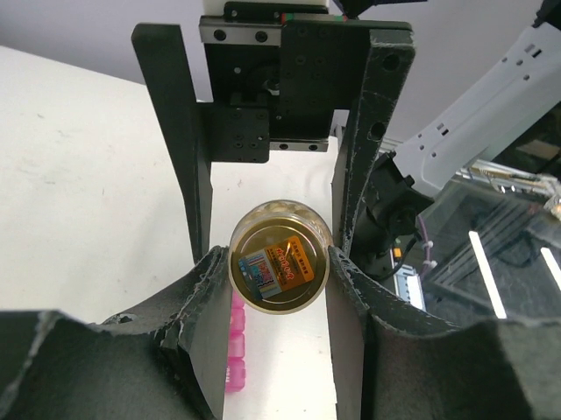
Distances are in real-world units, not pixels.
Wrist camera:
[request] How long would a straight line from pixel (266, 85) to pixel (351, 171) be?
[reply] 2.7 inches
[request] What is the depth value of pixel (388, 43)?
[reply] 5.7 inches
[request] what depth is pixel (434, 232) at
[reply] 23.3 inches
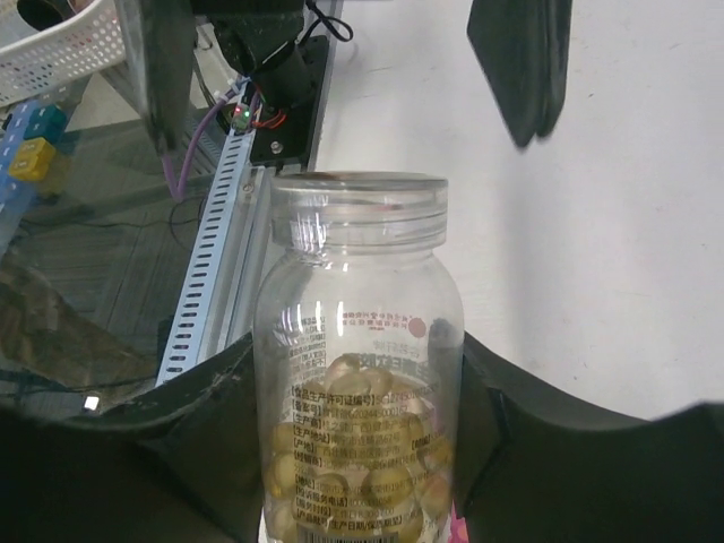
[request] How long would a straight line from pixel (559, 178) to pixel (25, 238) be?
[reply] 31.4 inches
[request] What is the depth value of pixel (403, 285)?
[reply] 3.3 inches
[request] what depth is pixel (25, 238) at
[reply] 28.1 inches
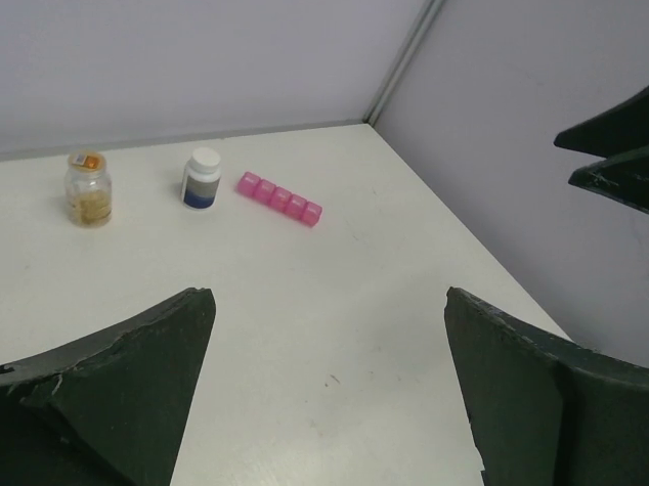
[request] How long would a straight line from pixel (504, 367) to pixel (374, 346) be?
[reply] 19.3 inches
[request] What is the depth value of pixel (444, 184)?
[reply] 36.3 inches
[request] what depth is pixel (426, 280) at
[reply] 27.6 inches
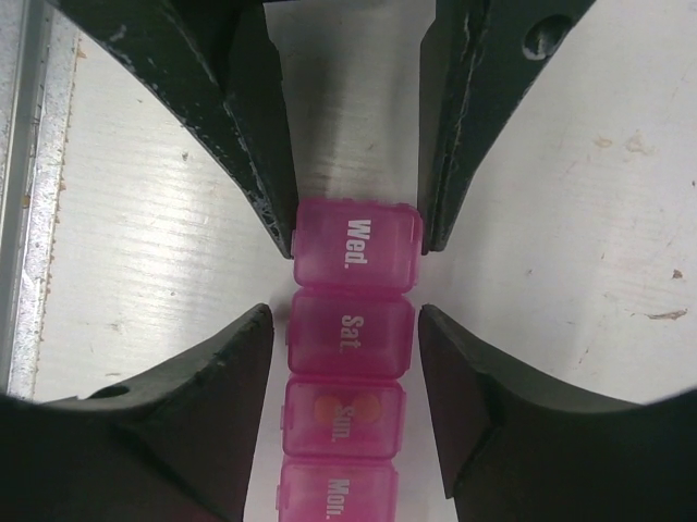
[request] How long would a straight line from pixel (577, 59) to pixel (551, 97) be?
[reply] 0.7 inches
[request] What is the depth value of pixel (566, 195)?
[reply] 6.2 inches
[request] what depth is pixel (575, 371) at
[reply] 6.5 inches
